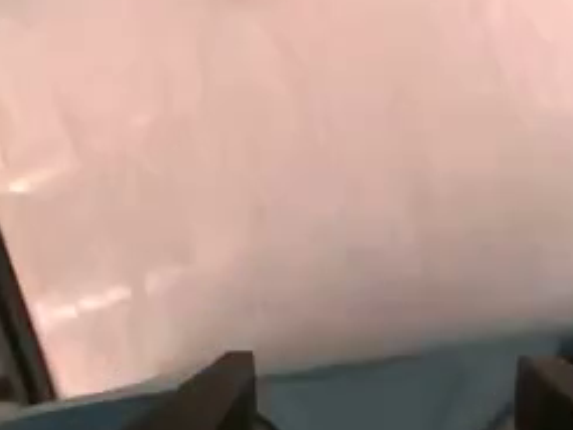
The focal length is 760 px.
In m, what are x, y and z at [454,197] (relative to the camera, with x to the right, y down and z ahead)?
(0.052, -0.005, 0.235)

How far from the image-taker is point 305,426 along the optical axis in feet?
0.89

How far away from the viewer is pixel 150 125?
274mm

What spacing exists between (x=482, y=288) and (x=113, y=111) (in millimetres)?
145

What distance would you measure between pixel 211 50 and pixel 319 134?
49 millimetres

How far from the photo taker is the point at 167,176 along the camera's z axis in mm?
273

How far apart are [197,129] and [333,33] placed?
0.189ft

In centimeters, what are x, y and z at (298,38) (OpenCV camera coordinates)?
(0.4, -5.7, 25.2)

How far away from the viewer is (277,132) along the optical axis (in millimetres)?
256

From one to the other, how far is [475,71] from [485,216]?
4.4 cm

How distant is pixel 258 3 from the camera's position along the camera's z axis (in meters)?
0.26

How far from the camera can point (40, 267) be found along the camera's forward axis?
0.30 meters

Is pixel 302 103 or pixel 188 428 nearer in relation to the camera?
pixel 188 428

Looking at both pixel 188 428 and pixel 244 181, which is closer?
pixel 188 428

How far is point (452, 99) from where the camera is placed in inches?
9.21

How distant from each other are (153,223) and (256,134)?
0.05 meters

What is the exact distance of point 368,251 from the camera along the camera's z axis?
0.810ft

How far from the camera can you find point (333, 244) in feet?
0.82

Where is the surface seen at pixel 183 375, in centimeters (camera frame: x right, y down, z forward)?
(-3.7, 5.8, 27.1)

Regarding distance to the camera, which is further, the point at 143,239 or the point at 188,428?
the point at 143,239

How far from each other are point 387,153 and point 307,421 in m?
0.10
